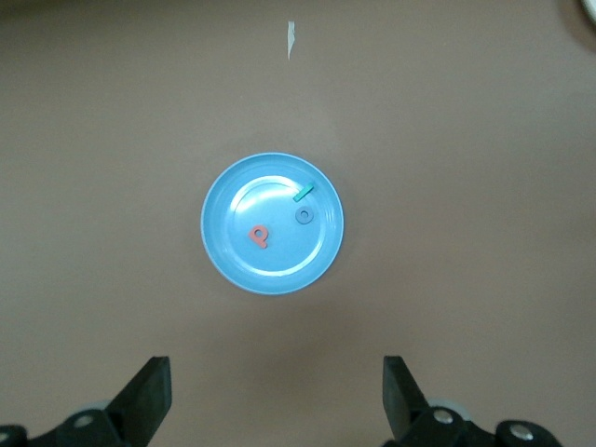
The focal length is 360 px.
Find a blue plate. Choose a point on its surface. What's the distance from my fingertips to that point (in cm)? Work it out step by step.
Where the fingertips would meet: pixel (278, 364), depth: about 16.4 cm
Blue plate: pixel (272, 216), depth: about 52.0 cm
Forward = object depth - fingertip depth = 52.0 - 16.4 = 35.6 cm
Right of the fingertips: about -3.1 cm
Down from the fingertips: about -7.8 cm
Distance = sqrt(forward^2 + right^2 + down^2) = sqrt(35.6^2 + (-3.1)^2 + (-7.8)^2) = 36.6 cm
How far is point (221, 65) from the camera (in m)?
0.520
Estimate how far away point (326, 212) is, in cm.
51.9
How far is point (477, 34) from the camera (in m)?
0.539
